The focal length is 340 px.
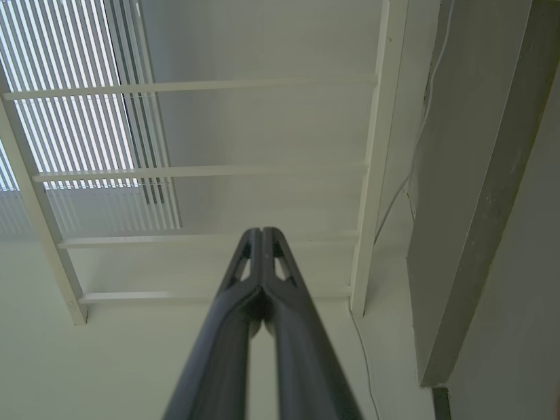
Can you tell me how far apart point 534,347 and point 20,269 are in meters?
1.369

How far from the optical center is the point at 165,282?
3.247 ft

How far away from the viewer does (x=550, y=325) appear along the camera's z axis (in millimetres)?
600

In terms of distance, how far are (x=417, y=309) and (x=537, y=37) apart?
708 millimetres

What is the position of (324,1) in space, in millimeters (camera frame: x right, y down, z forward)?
(112, -523, 837)

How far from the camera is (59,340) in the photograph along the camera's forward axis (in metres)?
0.927

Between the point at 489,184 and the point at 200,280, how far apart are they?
77.3 centimetres

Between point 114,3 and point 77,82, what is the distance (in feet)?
0.680

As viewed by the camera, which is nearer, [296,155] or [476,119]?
[476,119]

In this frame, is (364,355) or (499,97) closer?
(499,97)

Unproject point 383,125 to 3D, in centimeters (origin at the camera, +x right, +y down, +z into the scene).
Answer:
(21.9, -17.9, 72.7)

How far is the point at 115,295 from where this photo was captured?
94.5 centimetres

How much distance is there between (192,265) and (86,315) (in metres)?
0.356

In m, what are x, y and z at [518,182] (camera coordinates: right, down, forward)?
(0.452, -0.051, 0.659)

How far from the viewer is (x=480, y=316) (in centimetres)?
80.0

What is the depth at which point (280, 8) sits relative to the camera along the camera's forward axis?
32.97 inches

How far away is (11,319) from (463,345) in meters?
1.301

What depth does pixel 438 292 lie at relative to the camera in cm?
85.2

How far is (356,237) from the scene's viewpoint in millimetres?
875

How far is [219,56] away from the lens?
0.882 m

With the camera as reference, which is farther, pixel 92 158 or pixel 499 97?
pixel 92 158
